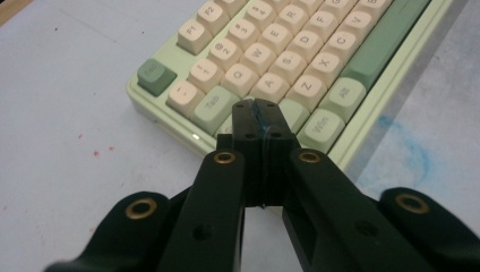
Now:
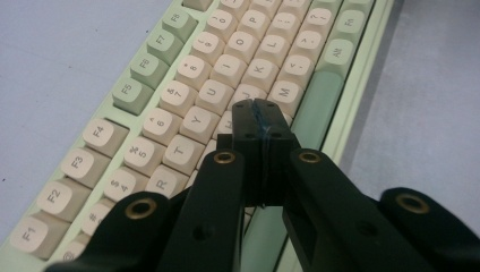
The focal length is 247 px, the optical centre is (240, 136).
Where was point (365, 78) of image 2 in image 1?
out of view
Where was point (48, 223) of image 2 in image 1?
[204, 26]
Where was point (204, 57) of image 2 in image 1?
out of view
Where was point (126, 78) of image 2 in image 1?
out of view
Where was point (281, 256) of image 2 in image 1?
[384, 70]
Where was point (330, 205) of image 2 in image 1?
on the gripper
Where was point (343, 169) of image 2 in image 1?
[436, 41]
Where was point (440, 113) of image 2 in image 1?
out of view
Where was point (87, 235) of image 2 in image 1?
[232, 37]
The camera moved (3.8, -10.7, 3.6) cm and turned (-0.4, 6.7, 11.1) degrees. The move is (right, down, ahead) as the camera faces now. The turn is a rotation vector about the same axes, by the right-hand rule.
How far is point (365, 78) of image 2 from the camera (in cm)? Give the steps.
In image 1: out of view, so can't triangulate
Depth by eye: about 14.1 cm
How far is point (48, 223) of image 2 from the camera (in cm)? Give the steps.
In image 1: (204, 26)
Lens distortion: small
Without the rotation = (204, 26) rotated by (0.4, -6.7, -11.1) degrees = (152, 33)
Parallax in y = 33 - 223 = -190 px
Pixels from centre = 33 - 136 = -103 px
Depth = (focal length * move down - pixels from centre * move ahead) / parallax = (247 * (-10.7) - (-103) * 3.6) / (-190) = (-2642.9 - (-370.8)) / (-190) = -2272.1 / (-190) = 12.0 cm
